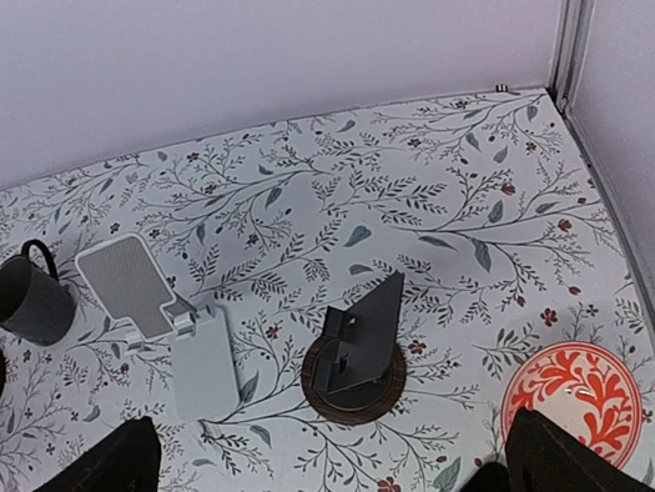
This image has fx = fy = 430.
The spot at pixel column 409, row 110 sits 524 millimetres from the camera.
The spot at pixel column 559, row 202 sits 411 millimetres from the camera.
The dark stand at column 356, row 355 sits 274 millimetres from the camera.
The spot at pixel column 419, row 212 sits 442 millimetres from the camera.
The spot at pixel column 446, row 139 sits 487 millimetres from the camera.
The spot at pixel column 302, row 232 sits 457 millimetres from the camera.
